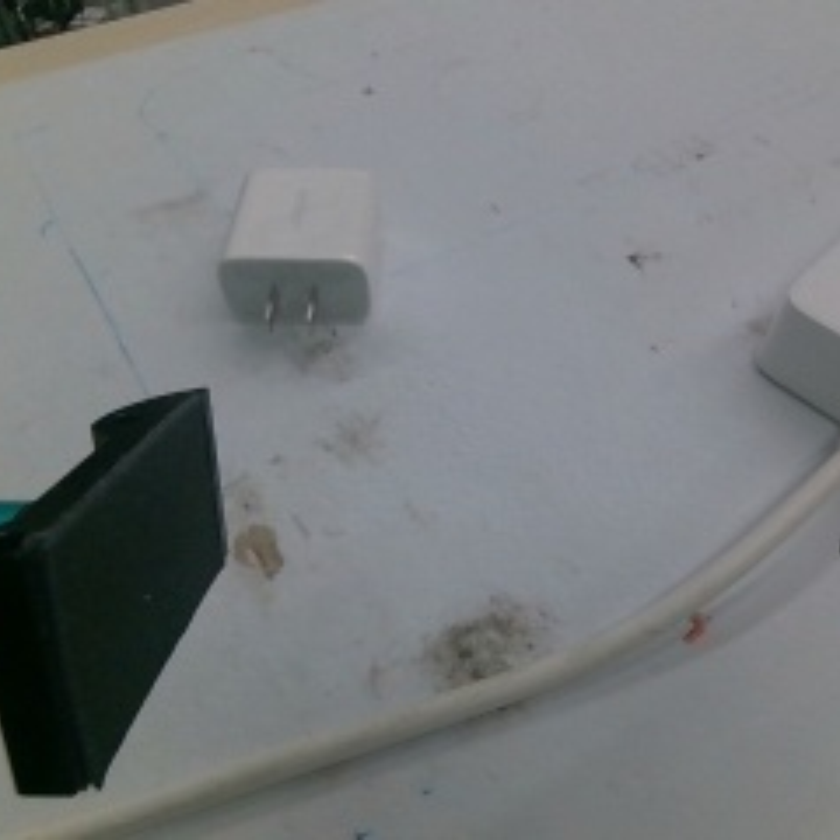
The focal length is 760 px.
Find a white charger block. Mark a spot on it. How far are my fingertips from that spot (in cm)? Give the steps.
Where the fingertips would meet: at (530, 470), depth ~ 11.4 cm
White charger block: at (302, 253), depth ~ 23.3 cm
Forward = object depth - fingertip depth = 23.3 - 11.4 = 11.9 cm
Right of the fingertips ~ -6.0 cm
Down from the fingertips ~ -5.8 cm
Total distance = sqrt(forward**2 + right**2 + down**2) = sqrt(11.9**2 + (-6.0)**2 + (-5.8)**2) = 14.5 cm
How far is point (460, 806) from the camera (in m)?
0.165
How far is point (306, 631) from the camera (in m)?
0.189
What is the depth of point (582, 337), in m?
0.252
